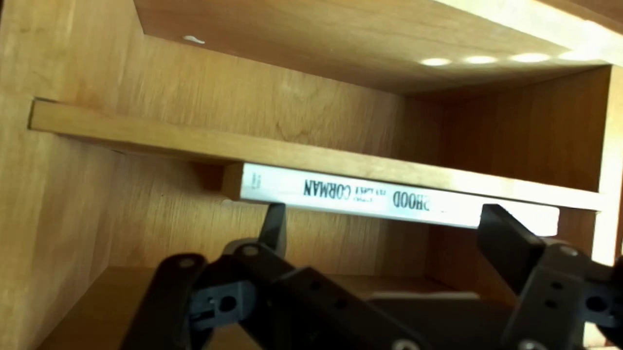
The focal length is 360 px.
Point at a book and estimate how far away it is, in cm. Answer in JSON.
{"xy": [391, 199], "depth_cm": 15.9}
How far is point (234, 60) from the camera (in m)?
0.267
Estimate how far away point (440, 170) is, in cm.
16.3
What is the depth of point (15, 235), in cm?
10.8
